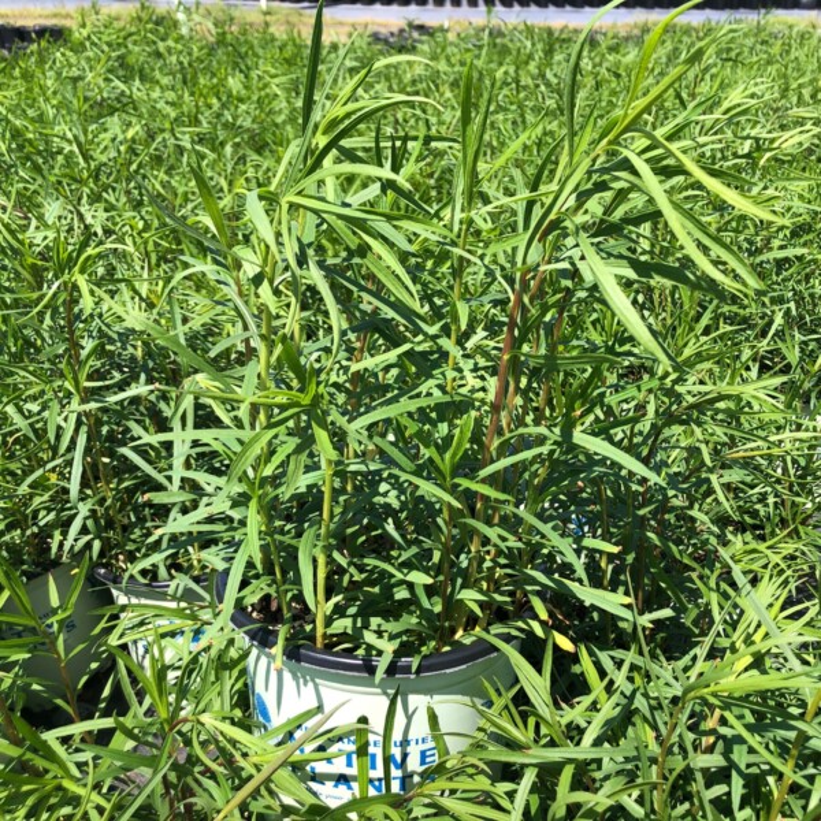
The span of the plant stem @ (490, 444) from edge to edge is 0.6 centimetres.
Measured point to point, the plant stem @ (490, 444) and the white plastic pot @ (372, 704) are 21.5 centimetres apart.
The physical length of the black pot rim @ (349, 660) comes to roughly 21.0 centimetres.
